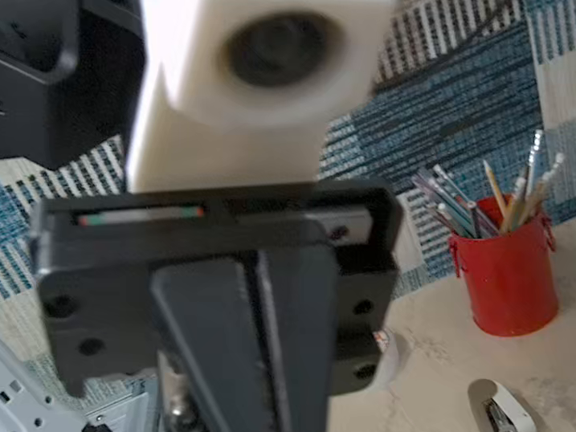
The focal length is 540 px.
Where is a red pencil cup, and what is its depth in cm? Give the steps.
Location: (504, 267)
Edges: (468, 290), (551, 267)
Apparent size = sqrt((551 - 468)^2 + (290 - 267)^2) = 86 px
Physical size ≈ 8.5 cm
Distance from the camera = focal length * physical size / apparent size = 540 * 8.5 / 86 = 53.4 cm
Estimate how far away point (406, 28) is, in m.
0.67
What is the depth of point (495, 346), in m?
0.58
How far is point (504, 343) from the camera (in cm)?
57.7
